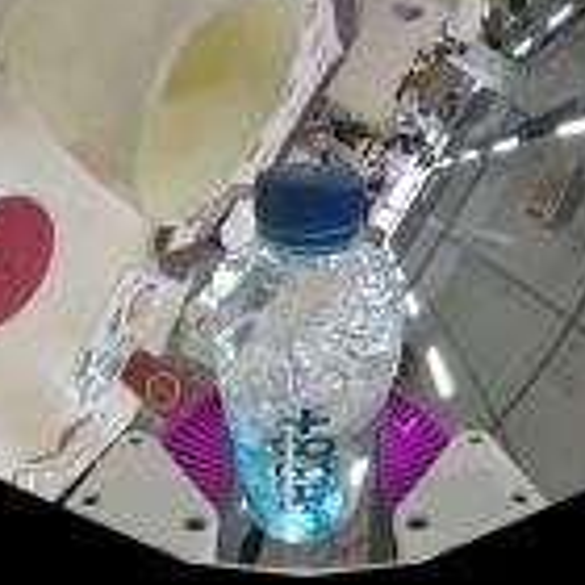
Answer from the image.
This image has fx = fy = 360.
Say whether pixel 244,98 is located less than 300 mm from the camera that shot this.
Yes
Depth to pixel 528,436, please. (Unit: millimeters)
~2890 mm
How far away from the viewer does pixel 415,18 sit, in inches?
~23.2 in
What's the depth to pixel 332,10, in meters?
~0.359 m
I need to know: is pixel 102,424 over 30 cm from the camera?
Yes
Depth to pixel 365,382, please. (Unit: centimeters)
~9.1 cm
